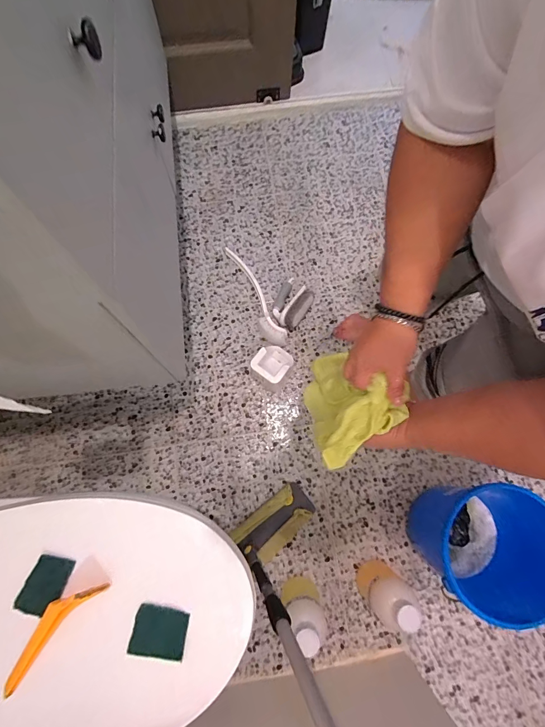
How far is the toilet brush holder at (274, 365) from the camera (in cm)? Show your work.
Endpoints: (283, 349), (259, 379)
Physical size ~ 10.9 cm
Apparent size = sqrt((283 - 259)**2 + (379 - 349)**2) = 38 px
Focal length ~ 340 px
Depth = focal length * physical size / apparent size = 340 * 10.9 / 38 = 97.5 cm
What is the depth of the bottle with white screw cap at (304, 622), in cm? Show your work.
Endpoints: (290, 577), (318, 653)
Physical size ~ 18.1 cm
Apparent size = sqrt((318 - 290)**2 + (653 - 577)**2) = 81 px
Depth = focal length * physical size / apparent size = 340 * 18.1 / 81 = 76.0 cm
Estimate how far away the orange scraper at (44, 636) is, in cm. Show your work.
Endpoints: (105, 583), (2, 696)
Physical size ~ 20.1 cm
Apparent size = sqrt((105 - 2)**2 + (696 - 583)**2) = 153 px
Depth = focal length * physical size / apparent size = 340 * 20.1 / 153 = 44.7 cm
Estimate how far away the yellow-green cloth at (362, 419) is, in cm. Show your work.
Endpoints: (319, 357), (378, 435)
Physical size ~ 15.1 cm
Apparent size = sqrt((378 - 319)**2 + (435 - 357)**2) = 98 px
Depth = focal length * physical size / apparent size = 340 * 15.1 / 98 = 52.4 cm
